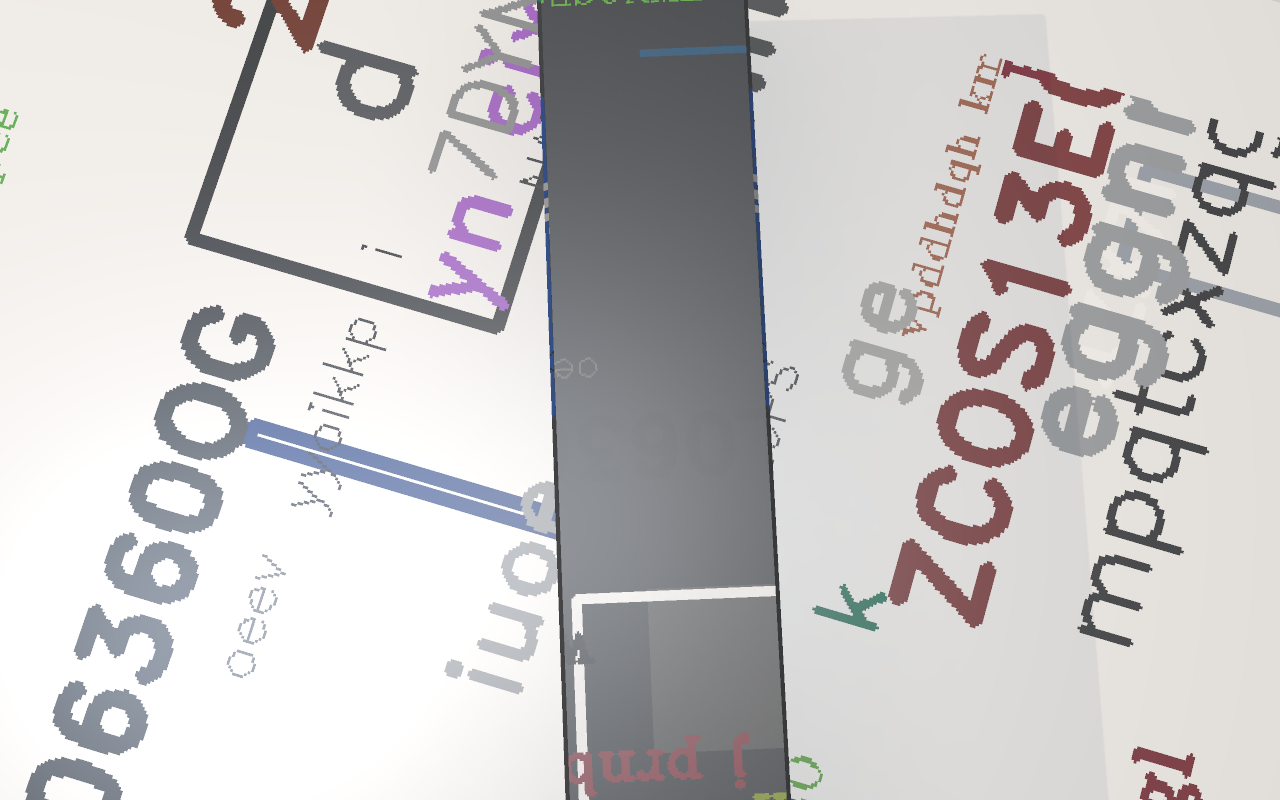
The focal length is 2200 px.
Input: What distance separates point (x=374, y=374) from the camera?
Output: Point (x=374, y=374) sits about 17 inches away.
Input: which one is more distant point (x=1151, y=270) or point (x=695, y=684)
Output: Farther: point (x=1151, y=270)
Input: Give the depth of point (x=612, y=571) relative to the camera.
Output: That's 15 inches.
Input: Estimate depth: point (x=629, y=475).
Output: About 15 inches.
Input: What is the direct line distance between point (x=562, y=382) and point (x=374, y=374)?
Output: About 2 inches, straight-line.
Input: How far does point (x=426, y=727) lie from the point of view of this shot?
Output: Its depth is about 17 inches.
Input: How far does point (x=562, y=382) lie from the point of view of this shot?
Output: It's 16 inches away.
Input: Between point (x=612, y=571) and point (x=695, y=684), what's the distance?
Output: It's about 1 inch.
